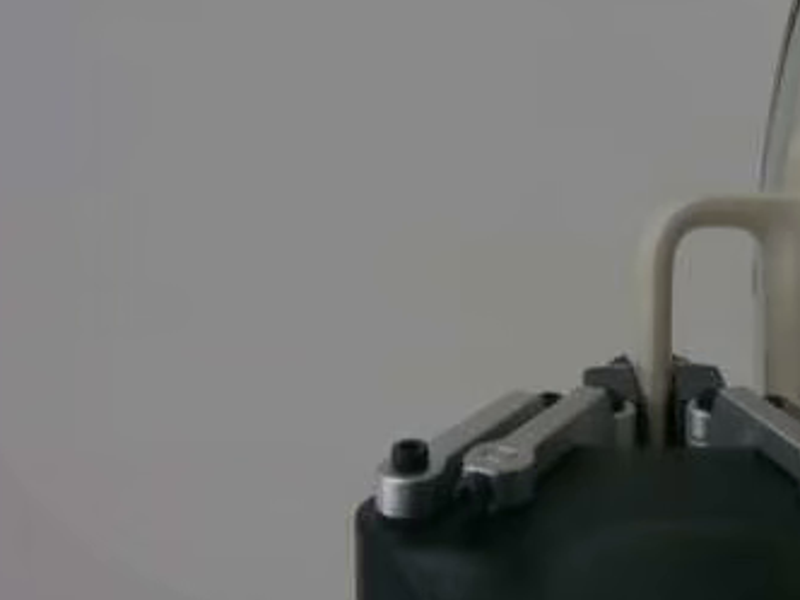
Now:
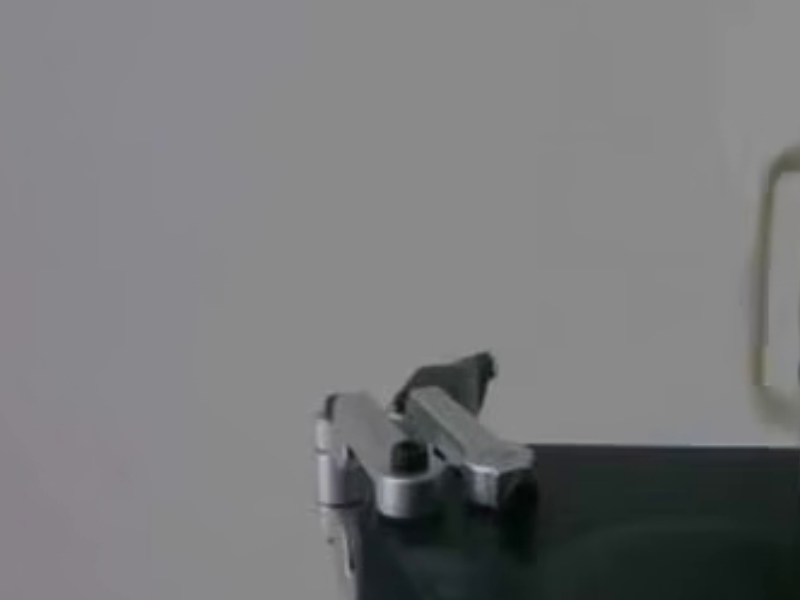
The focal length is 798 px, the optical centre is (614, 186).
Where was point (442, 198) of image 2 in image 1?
[441, 116]
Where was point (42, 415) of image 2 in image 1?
[48, 388]
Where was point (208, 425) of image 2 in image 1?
[221, 381]
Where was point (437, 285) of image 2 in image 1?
[446, 209]
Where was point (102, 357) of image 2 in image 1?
[103, 322]
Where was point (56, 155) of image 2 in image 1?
[28, 113]
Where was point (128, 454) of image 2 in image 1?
[143, 419]
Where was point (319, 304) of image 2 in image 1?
[323, 243]
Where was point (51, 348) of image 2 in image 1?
[49, 317]
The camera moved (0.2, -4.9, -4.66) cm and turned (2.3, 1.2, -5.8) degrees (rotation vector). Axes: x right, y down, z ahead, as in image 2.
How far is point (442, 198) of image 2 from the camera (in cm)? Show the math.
In image 1: (441, 116)
Lens distortion: small
With the camera's turn undone = (441, 116) rotated by (-2.3, -1.2, 5.8) degrees = (430, 130)
Parallax in y = 130 - 198 = -68 px
Pixels from centre = 130 - 186 = -56 px
Depth = (focal length × move down - pixels from centre × move ahead) / parallax = (798 × (-4.9) - (-56) × (-4.66)) / (-68) = (-3910.2 - 260.96) / (-68) = -4171.16 / (-68) = 61.3 cm
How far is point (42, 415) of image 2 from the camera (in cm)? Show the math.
In image 1: (48, 388)
Lens distortion: too large to triangulate
Depth ≈ 60.7 cm
